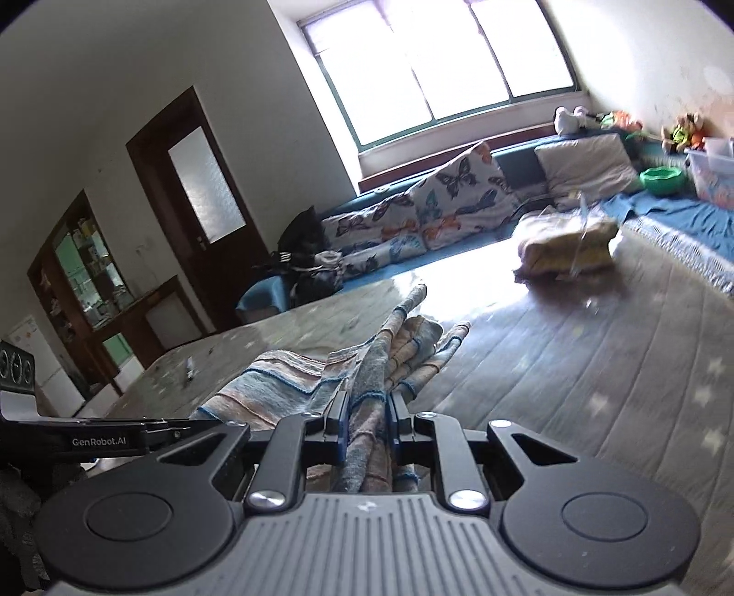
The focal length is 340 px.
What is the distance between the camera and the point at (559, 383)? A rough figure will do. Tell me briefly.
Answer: The depth is 0.3 m.
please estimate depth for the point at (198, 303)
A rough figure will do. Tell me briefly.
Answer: Looks like 2.8 m.
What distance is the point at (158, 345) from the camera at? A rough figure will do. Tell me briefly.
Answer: I'd say 3.0 m.
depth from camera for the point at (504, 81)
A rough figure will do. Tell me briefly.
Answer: 2.1 m or so.
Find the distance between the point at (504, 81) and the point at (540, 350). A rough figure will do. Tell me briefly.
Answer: The distance is about 2.9 m.
